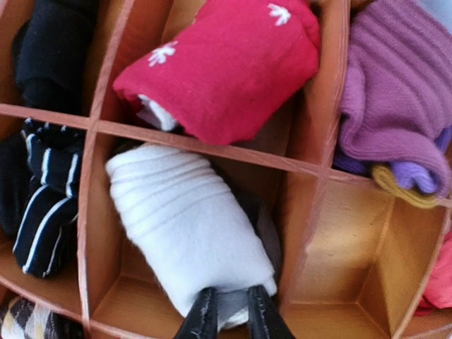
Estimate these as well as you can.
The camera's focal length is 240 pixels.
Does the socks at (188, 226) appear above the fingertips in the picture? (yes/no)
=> Yes
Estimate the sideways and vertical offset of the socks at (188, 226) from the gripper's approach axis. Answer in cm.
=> Left 1.7 cm, up 3.3 cm
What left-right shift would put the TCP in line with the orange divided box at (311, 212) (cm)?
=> Right 2.7 cm
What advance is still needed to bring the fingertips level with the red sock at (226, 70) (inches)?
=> 0.3 in
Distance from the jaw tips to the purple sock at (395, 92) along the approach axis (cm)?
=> 1.8 cm
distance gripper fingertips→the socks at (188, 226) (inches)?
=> 1.5 in
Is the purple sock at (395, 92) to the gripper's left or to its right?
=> Right
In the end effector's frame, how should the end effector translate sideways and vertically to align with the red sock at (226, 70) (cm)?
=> Left 0.2 cm, up 8.6 cm
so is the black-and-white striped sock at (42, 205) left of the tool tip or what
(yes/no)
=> Yes
